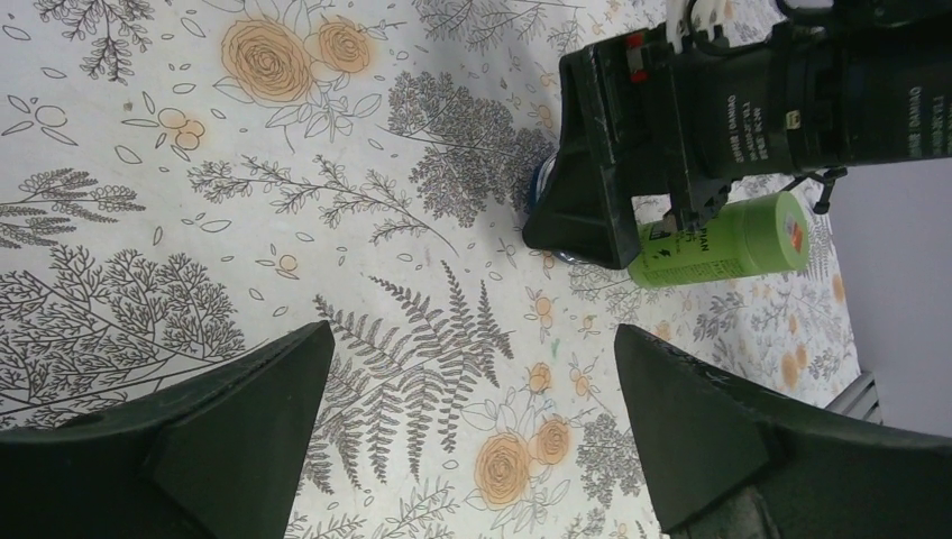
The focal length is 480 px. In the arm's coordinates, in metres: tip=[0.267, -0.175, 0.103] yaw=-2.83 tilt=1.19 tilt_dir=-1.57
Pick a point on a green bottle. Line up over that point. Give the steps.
Green bottle: pixel (751, 241)
Going straight down, the gripper lands at: (349, 348)
Error right in the image ≈ 0.214 m
Error up in the image ≈ 0.067 m
Image right, in the arm's axes = (cos(yaw), sin(yaw)) = (cos(-2.83), sin(-2.83)) = (-0.952, -0.307)
Image up, in the arm's axes = (-sin(yaw), cos(yaw)) = (0.307, -0.952)
Move = error right * image right + error up * image up = 0.214 * (-0.952, -0.307) + 0.067 * (0.307, -0.952) = (-0.183, -0.129) m
New position = tip + move = (0.267, -0.175) + (-0.183, -0.129) = (0.084, -0.304) m
Distance to move = sqrt((-0.183)^2 + (-0.129)^2) = 0.224 m
Already lined up (within 0.02 m)? 0.224 >= 0.02, so no
